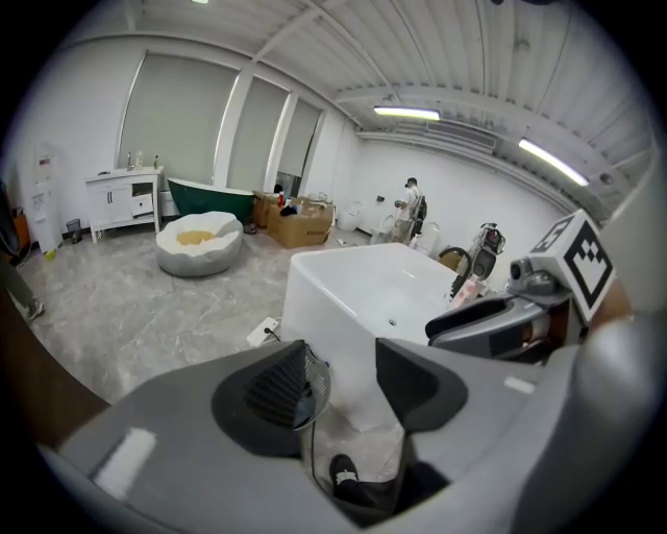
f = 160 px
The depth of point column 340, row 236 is 11 feet.
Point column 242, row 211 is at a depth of 7 feet.
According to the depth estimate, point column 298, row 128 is 8 feet from the camera.
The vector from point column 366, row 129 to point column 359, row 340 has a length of 15 feet.
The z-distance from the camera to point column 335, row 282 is 3 feet.
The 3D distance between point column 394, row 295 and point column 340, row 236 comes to 7 feet.
